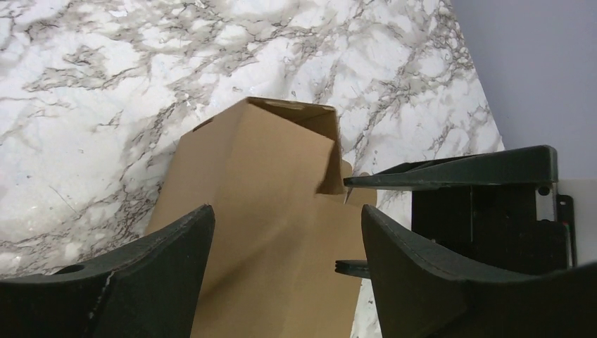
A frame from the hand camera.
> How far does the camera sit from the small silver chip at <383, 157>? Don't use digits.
can't see any small silver chip
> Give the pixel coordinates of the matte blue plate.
no matte blue plate visible
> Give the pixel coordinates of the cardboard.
<260, 211>
